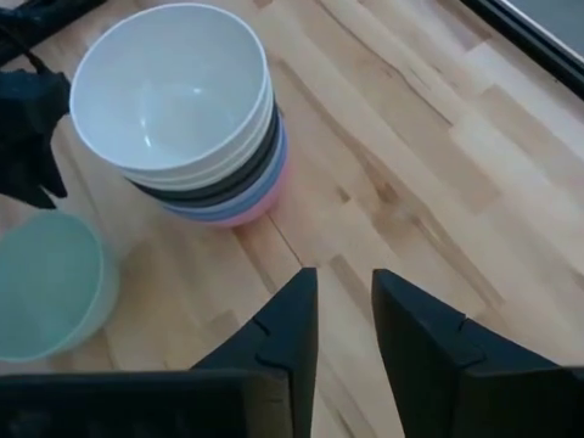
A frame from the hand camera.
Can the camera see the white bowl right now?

yes

